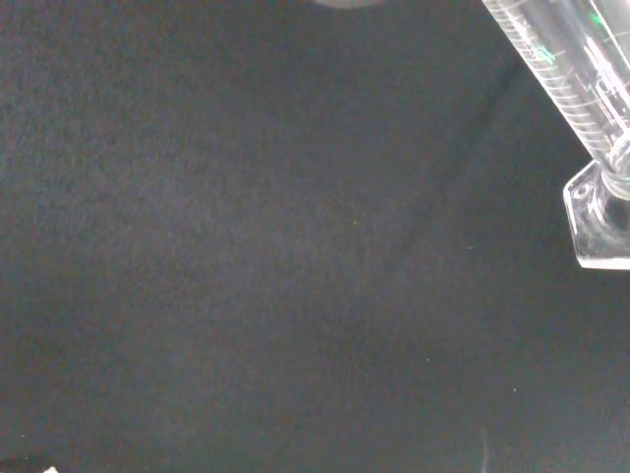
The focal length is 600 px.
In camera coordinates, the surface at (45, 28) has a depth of 24.6 centimeters.
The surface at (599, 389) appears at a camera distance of 41.8 centimeters.
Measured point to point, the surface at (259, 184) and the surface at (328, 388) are 13.6 centimeters apart.
